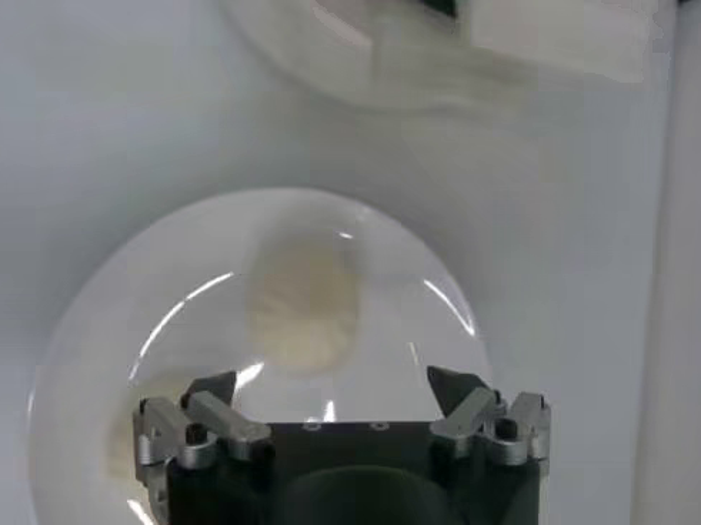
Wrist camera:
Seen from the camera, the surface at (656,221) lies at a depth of 0.448 m.
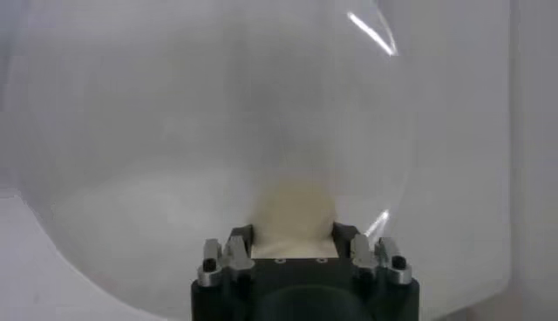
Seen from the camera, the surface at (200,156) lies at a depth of 0.235 m.
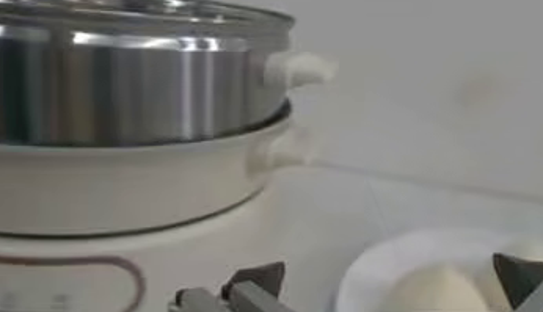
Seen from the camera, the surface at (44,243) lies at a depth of 0.293 m.
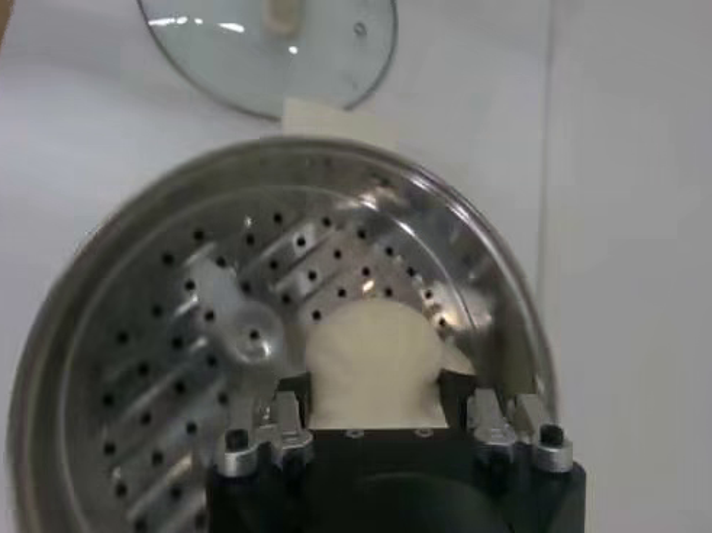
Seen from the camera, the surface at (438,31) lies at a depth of 0.587 m.
